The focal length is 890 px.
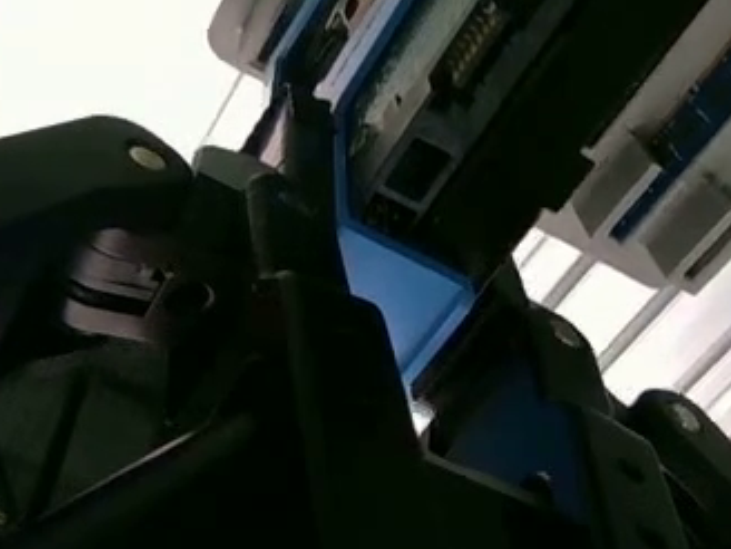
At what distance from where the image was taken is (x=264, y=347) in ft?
0.292

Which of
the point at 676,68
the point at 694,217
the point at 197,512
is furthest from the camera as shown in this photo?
the point at 694,217

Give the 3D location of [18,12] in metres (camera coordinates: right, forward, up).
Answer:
(-0.119, 0.295, 0.090)

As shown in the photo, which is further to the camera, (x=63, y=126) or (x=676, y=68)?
(x=676, y=68)

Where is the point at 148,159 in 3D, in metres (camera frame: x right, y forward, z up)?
(-0.026, 0.105, 0.014)

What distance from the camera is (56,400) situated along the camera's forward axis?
135.7 cm

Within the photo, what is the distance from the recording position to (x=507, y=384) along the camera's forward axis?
0.121 metres

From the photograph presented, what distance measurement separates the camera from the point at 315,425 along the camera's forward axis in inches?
3.04

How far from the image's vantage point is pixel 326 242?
10.9 centimetres

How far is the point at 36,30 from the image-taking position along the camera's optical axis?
0.979 feet

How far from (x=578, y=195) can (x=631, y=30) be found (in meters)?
0.229

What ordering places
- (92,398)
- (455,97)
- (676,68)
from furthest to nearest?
1. (92,398)
2. (676,68)
3. (455,97)

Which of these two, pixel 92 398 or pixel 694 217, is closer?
pixel 694 217

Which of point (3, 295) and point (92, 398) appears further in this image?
point (92, 398)

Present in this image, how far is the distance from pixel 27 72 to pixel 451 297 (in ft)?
0.779

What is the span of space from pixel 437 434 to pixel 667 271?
226 millimetres

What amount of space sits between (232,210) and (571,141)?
0.148 feet

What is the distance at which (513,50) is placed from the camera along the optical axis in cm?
11.5

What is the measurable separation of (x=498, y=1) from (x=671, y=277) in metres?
0.237

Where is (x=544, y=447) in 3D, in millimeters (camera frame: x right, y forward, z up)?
(21, 104, -20)

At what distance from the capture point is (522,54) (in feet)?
0.375

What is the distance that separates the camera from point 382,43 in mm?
145

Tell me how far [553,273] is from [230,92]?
0.490ft
